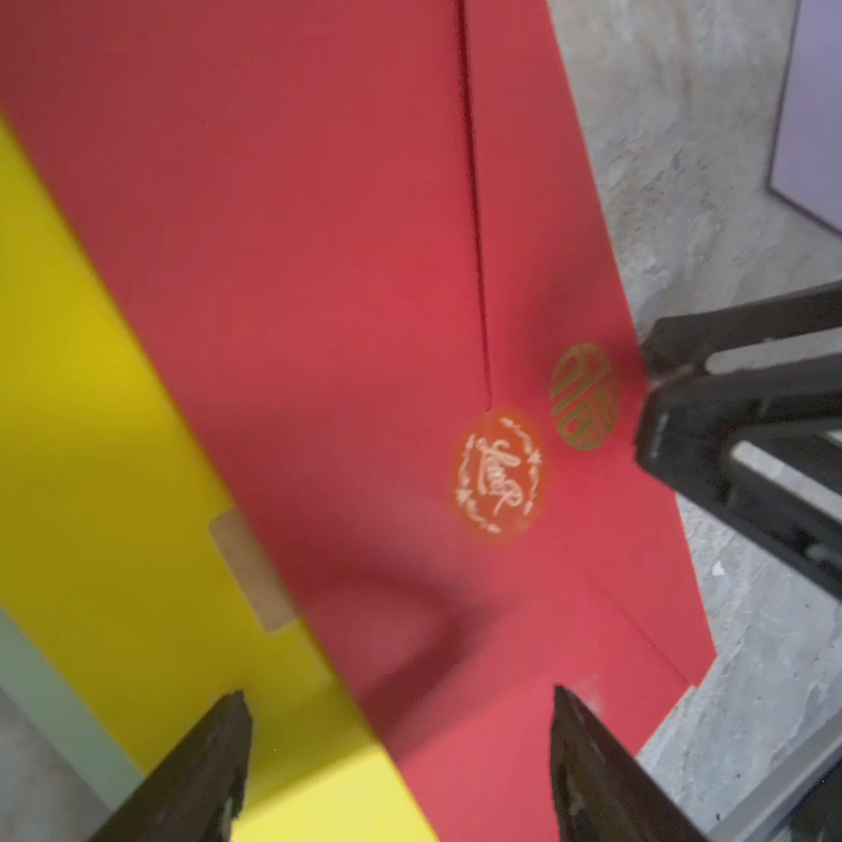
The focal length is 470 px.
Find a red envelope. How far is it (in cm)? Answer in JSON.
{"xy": [318, 173], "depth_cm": 8.9}
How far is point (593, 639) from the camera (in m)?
0.139
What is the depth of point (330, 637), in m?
0.103
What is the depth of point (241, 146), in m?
0.083
